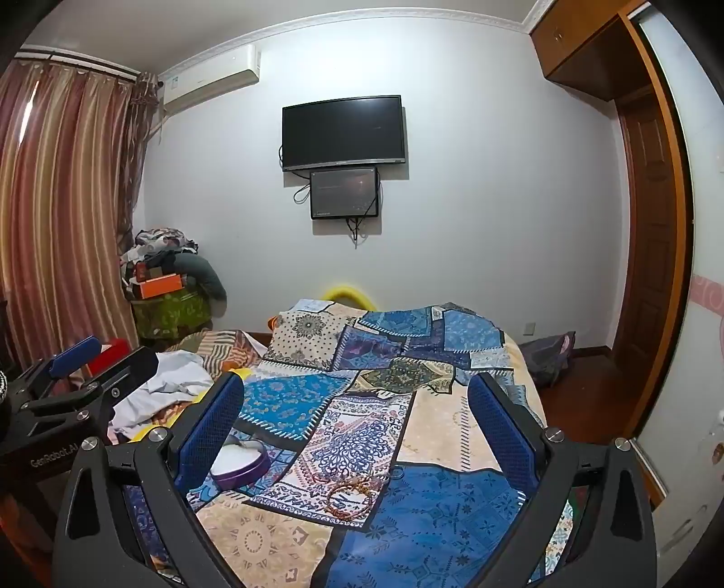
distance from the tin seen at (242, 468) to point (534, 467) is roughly 0.38 meters
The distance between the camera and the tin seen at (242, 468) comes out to 0.32 meters.
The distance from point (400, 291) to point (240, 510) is 1.53 meters.
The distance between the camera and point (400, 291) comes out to 1.69 meters.
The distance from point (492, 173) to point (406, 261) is 0.78 meters.
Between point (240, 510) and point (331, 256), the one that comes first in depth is point (240, 510).
